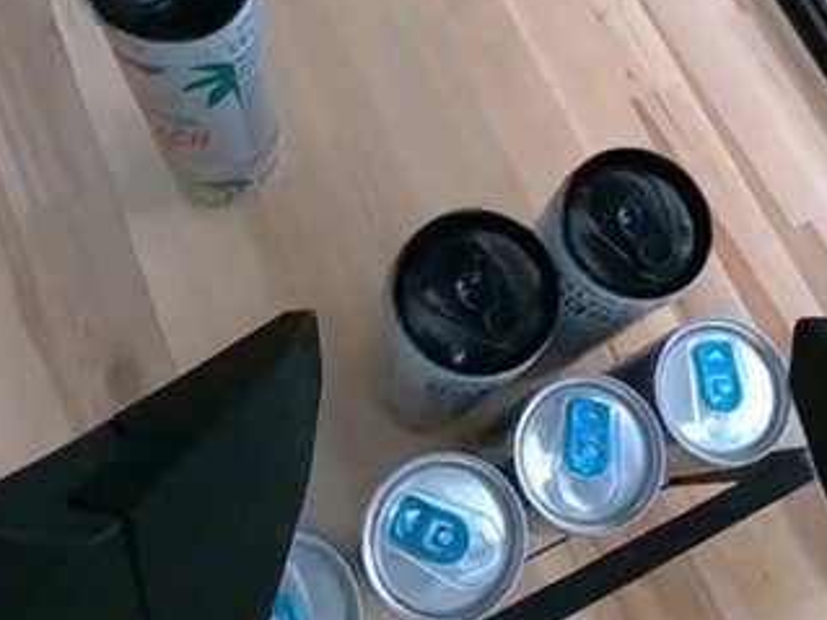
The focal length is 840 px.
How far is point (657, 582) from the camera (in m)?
0.44
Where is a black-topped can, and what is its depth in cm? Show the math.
Pixel: (623, 226)
Opposite edges: (562, 185), (644, 314)
Span in the image = sqrt((644 - 562)^2 + (314 - 185)^2) = 153 px
True span ≈ 5.1 cm
Distance = focal length * true span / span in the image = 840 * 5.1 / 153 = 28.0 cm
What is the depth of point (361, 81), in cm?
45.8
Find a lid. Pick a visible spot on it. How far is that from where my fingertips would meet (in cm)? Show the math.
Where the fingertips would meet: pixel (579, 345), depth ≈ 10.9 cm
Lid: pixel (589, 452), depth ≈ 27.8 cm
Ahead = object depth - fingertip depth = 27.8 - 10.9 = 16.9 cm
Right of the fingertips ≈ 2.0 cm
Down from the fingertips ≈ 6.4 cm
Straight-line distance = sqrt(ahead^2 + right^2 + down^2) = sqrt(16.9^2 + 2.0^2 + 6.4^2) = 18.2 cm
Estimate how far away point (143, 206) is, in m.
0.41
